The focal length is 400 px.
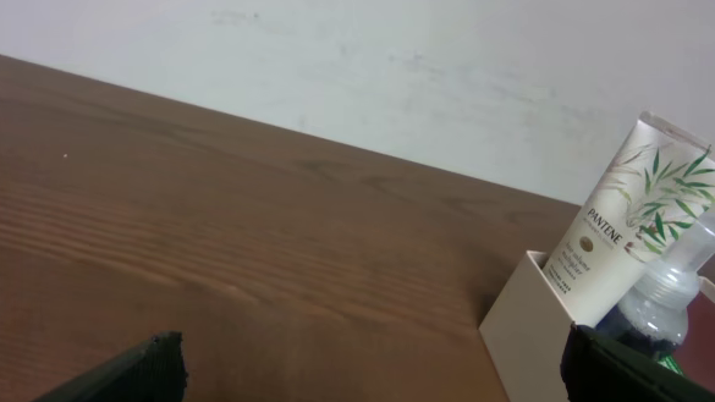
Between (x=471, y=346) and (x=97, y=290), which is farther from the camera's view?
(x=471, y=346)

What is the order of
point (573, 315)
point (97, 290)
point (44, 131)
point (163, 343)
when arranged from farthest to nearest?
point (44, 131)
point (97, 290)
point (573, 315)
point (163, 343)

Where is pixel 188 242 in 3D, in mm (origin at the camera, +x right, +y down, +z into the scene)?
(-148, 37, 350)

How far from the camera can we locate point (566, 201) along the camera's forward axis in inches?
25.68

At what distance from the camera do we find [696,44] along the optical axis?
0.523 metres

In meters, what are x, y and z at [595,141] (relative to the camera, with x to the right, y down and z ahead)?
(0.365, -0.092, 0.597)

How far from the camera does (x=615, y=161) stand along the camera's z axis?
0.815 ft

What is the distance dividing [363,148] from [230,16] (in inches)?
10.10

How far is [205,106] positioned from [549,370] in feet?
1.979

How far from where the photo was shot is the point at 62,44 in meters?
0.558

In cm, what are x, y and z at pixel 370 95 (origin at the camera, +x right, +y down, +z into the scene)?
(2.0, -15.1, 57.6)

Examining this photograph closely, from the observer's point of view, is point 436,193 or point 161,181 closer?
point 161,181

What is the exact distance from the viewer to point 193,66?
0.565m

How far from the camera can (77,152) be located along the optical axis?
421mm

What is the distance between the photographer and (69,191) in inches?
14.48

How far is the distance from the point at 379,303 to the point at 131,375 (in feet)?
0.932

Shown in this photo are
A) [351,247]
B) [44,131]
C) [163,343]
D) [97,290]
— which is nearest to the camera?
[163,343]

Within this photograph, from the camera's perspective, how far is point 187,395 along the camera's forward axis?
23.9 centimetres

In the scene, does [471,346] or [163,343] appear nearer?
[163,343]

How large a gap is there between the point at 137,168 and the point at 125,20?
248 mm

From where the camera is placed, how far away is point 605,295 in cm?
24.5

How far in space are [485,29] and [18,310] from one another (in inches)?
21.99

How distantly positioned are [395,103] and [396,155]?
84 mm
